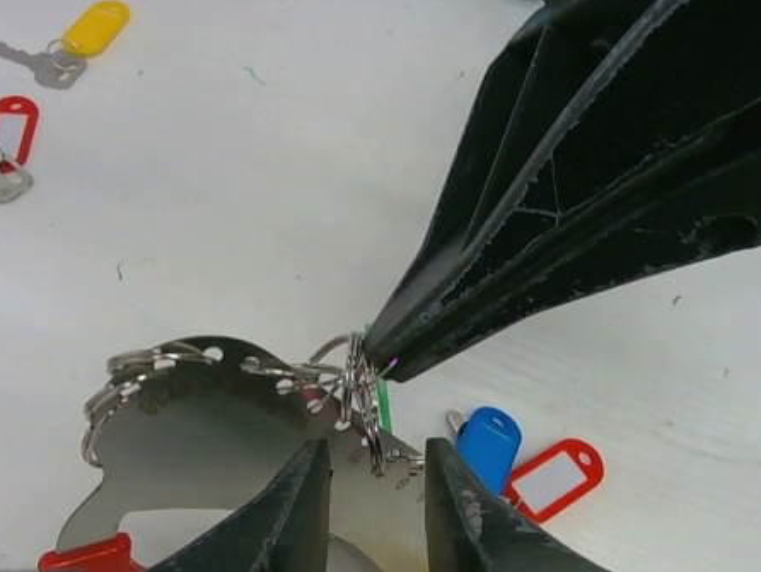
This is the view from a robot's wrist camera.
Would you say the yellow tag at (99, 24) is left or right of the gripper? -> left
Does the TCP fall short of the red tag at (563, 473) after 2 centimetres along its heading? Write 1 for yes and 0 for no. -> 1
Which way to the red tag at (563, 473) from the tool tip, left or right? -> right
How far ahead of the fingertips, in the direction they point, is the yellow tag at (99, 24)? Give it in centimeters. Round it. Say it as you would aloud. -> twenty-nine centimetres
